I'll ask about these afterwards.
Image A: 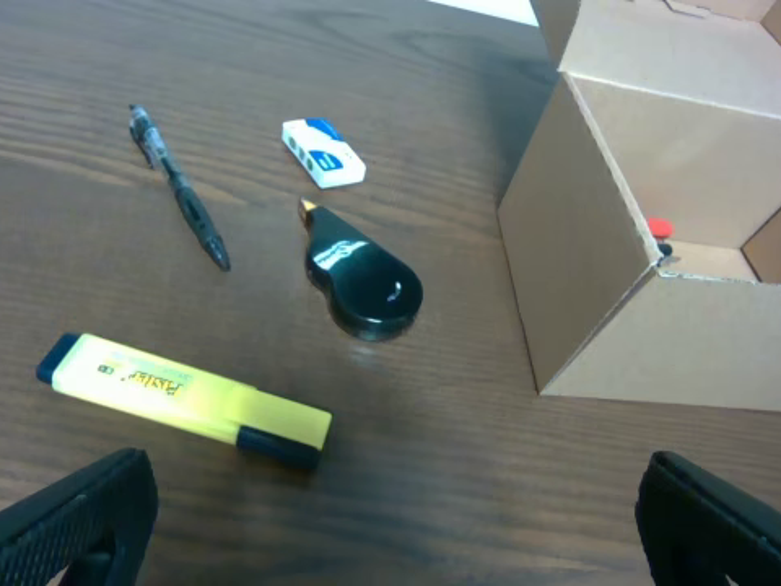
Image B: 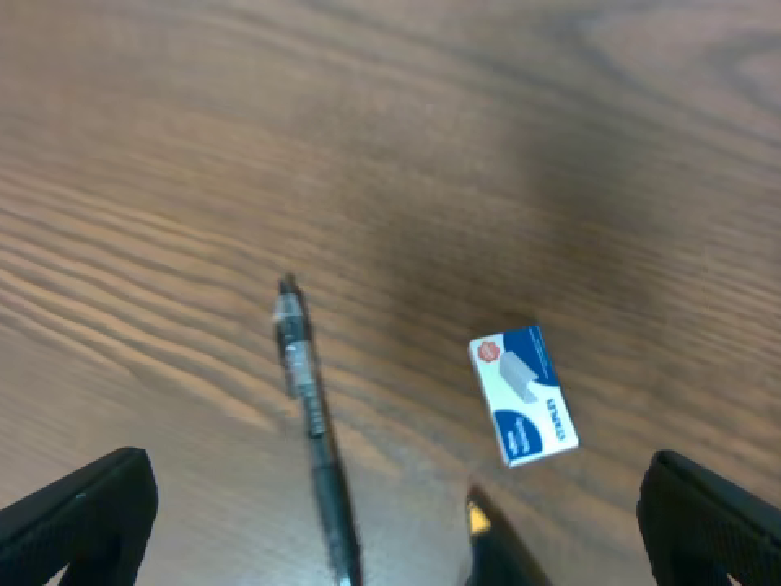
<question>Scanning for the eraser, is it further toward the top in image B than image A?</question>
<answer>No.</answer>
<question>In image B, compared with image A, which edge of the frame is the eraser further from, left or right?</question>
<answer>Left.</answer>
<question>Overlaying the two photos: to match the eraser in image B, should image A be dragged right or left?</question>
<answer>Right.</answer>
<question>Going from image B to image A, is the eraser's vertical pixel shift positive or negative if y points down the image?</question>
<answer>Negative.</answer>
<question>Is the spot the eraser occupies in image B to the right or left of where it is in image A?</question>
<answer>Right.</answer>
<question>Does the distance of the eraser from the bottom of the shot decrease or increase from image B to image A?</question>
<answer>Increase.</answer>
